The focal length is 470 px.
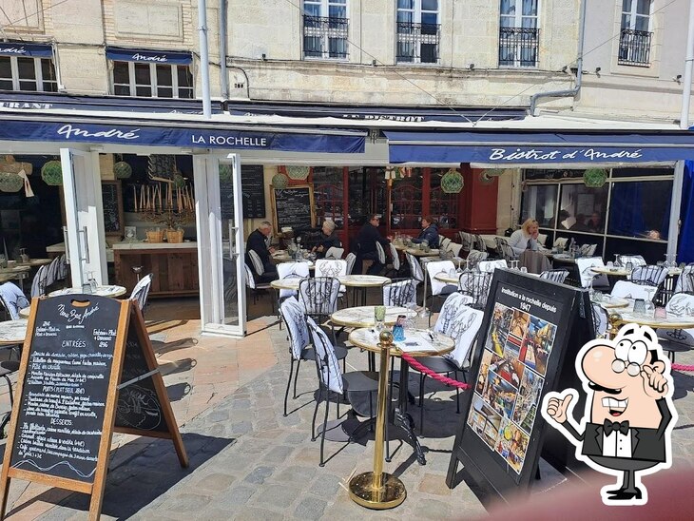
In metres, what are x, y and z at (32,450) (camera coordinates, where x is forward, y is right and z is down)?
(2.94, -1.95, 1.18)

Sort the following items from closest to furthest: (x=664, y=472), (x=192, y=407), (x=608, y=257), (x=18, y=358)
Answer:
(x=664, y=472) → (x=192, y=407) → (x=18, y=358) → (x=608, y=257)

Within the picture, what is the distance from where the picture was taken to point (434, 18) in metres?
11.9

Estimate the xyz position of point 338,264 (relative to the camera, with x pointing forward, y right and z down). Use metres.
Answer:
(7.57, -0.13, 0.07)

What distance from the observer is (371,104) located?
11.7m

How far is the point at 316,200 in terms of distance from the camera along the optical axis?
12422 millimetres

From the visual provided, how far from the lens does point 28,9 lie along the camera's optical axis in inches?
403

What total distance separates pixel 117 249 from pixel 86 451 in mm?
6446

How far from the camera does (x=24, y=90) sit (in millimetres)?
10664

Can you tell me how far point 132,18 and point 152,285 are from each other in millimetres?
6229

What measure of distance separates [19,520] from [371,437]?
2.47m

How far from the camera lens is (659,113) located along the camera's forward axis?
12.9m

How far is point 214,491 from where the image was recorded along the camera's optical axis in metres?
3.21

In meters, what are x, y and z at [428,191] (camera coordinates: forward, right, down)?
(12.92, 2.22, -1.88)

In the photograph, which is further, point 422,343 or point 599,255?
point 599,255

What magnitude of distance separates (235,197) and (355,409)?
3.32 metres

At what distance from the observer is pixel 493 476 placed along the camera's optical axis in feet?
9.14

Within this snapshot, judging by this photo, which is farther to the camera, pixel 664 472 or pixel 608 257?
pixel 608 257

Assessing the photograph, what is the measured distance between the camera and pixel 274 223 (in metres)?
12.1

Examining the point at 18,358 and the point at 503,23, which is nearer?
the point at 18,358

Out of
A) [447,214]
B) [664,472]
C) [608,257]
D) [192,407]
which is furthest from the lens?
[447,214]

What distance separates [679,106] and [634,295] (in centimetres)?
1023

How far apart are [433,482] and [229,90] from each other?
10129 mm
